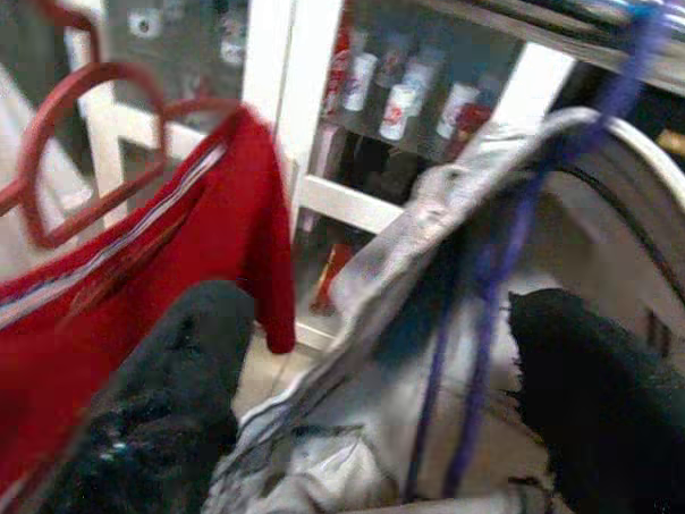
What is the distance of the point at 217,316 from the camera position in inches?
3.25

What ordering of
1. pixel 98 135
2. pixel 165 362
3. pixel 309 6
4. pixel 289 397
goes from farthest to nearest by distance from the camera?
pixel 98 135, pixel 309 6, pixel 289 397, pixel 165 362

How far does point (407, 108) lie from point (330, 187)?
19.5 cm

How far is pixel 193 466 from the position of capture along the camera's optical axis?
6.7 centimetres

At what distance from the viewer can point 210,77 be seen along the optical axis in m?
0.819

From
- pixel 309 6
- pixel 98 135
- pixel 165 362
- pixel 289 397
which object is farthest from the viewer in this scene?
pixel 98 135

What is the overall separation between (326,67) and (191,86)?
30.1 centimetres

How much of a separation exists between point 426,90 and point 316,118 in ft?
0.600

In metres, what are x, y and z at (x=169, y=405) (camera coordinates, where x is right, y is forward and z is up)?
(-0.024, 0.065, -0.021)

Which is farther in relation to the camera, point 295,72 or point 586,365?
point 295,72

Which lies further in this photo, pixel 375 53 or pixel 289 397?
pixel 375 53

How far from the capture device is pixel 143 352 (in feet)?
0.223

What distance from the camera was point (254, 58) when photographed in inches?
27.73

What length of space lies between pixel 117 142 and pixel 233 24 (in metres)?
0.331

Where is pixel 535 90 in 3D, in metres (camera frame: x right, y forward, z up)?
(0.262, 0.612, 0.225)

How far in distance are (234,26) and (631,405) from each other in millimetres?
800

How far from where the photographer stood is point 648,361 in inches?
2.65

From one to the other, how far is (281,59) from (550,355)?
0.697 metres

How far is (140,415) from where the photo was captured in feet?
0.202

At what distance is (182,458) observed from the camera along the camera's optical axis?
65mm

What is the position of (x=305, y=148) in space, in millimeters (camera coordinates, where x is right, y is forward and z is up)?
(-62, 785, 186)

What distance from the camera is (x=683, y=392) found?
6.3 cm
